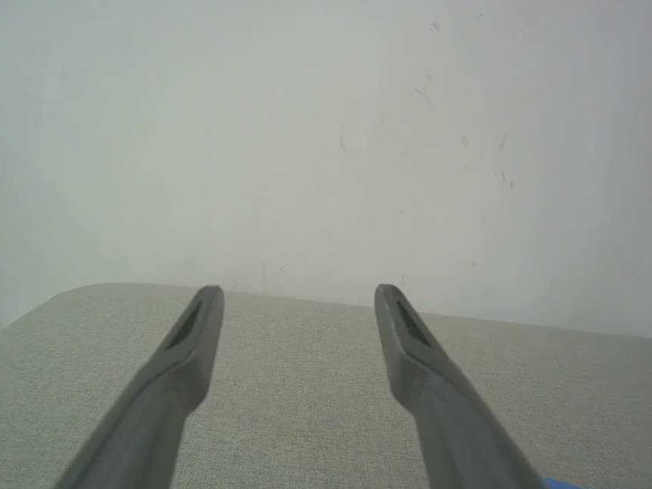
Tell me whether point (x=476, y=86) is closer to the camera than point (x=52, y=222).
Yes
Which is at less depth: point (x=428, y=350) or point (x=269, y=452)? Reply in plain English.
Pretty sure it's point (x=428, y=350).
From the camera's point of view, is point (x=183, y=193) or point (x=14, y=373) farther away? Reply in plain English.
That's point (x=183, y=193).
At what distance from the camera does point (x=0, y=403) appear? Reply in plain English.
The camera is 0.307 metres from point (x=0, y=403).
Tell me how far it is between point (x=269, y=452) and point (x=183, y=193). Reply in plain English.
About 0.510 metres, straight-line.
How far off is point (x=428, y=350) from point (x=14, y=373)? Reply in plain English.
Somewhere around 0.434 metres.
